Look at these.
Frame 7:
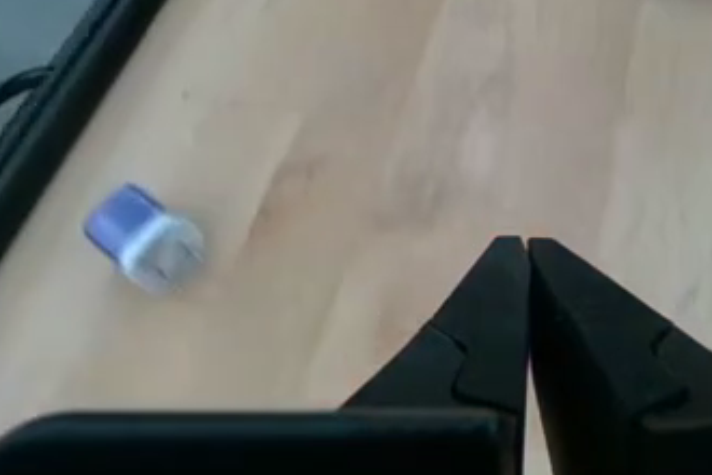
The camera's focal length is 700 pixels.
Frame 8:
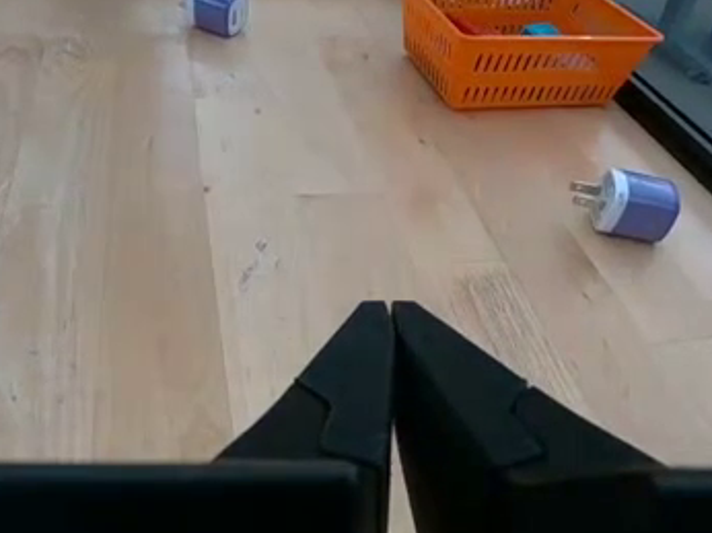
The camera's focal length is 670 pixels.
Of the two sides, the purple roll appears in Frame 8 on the right.
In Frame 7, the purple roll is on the left.
